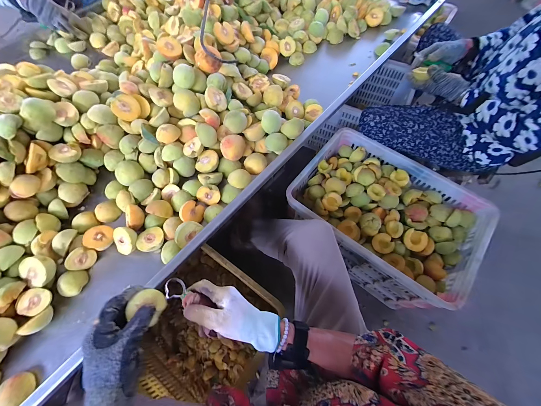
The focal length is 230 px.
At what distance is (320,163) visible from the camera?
2.609ft

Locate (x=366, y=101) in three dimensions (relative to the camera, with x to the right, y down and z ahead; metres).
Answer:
(0.477, -0.506, 1.132)

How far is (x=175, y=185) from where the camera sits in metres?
0.57

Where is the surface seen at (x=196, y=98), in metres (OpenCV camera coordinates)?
(-0.192, -0.272, 0.593)

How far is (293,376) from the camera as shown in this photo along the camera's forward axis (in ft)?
1.34

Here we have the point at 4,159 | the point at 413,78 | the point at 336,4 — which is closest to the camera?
the point at 4,159

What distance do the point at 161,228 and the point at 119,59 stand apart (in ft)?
2.26

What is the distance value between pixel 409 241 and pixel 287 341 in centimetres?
50.6

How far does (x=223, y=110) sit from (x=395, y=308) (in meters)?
0.84

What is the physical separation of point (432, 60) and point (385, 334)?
755 millimetres

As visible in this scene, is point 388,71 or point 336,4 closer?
point 336,4

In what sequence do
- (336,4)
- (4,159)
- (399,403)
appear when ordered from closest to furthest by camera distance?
(399,403), (4,159), (336,4)

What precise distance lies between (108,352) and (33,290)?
293 mm

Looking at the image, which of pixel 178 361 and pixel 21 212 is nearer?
pixel 21 212

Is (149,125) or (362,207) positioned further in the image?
(362,207)

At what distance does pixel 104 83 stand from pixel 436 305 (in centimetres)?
101.4

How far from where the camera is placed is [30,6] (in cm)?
73.5

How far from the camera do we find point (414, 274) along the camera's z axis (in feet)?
2.05

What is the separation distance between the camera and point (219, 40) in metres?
0.67

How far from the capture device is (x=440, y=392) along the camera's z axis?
0.828 feet

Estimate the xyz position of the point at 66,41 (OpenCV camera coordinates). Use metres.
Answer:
(-0.758, -0.599, 0.845)

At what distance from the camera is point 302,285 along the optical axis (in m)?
0.49

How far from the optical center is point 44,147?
0.52m
